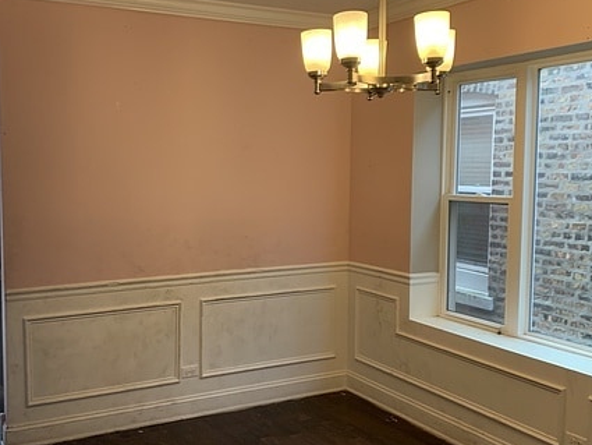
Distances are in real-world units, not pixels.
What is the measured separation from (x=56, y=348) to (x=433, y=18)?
8.90ft

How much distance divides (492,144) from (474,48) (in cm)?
56

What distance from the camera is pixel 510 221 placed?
12.2 feet

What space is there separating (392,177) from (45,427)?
102 inches

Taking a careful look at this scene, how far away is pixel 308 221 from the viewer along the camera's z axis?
14.7 ft

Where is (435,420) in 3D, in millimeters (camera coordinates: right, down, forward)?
(826, 1181, 3956)

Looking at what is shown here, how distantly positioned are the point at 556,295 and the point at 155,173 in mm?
2346

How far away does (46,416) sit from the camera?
12.0 ft

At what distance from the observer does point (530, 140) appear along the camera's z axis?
11.9 ft

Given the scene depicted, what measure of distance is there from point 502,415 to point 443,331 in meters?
0.56

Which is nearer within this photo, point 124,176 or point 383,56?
point 383,56

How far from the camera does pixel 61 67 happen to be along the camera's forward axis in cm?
355

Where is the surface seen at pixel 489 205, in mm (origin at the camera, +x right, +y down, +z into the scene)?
(1121, -97, 3886)

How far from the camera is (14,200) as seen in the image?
11.4 ft

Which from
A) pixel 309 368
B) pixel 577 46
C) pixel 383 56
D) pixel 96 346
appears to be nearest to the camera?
pixel 383 56

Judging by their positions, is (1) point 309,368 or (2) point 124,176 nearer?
(2) point 124,176

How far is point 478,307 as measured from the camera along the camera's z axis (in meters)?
3.99

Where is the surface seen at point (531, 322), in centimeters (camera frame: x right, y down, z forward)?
(129, 55, 369)

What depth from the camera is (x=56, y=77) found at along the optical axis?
354cm

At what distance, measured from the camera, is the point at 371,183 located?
442cm

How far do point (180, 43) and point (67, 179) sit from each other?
107 centimetres

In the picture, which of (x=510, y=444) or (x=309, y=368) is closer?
(x=510, y=444)

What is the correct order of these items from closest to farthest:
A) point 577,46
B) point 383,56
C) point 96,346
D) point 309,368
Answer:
point 383,56 → point 577,46 → point 96,346 → point 309,368
